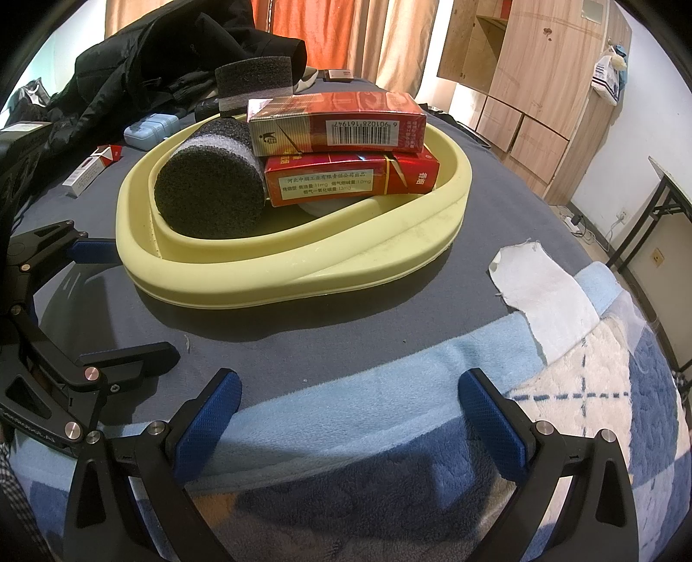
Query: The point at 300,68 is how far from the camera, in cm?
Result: approximately 31.8 centimeters
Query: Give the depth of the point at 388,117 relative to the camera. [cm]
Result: approximately 12.6 centimeters
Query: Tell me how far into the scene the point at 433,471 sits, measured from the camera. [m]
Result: approximately 0.097 meters
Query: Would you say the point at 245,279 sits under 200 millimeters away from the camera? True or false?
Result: true
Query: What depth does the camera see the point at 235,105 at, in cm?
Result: approximately 16.9 centimeters
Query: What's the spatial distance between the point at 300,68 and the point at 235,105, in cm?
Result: approximately 25.1 centimeters
